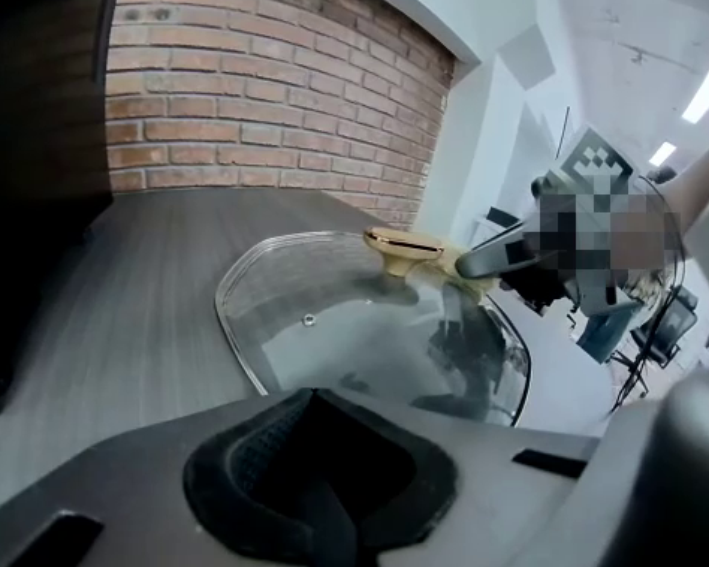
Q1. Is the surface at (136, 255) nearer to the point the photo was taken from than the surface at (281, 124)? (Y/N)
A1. Y.

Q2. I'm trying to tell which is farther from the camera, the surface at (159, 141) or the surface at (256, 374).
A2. The surface at (159, 141).

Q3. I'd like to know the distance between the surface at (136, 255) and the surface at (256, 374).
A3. 22.0 cm.

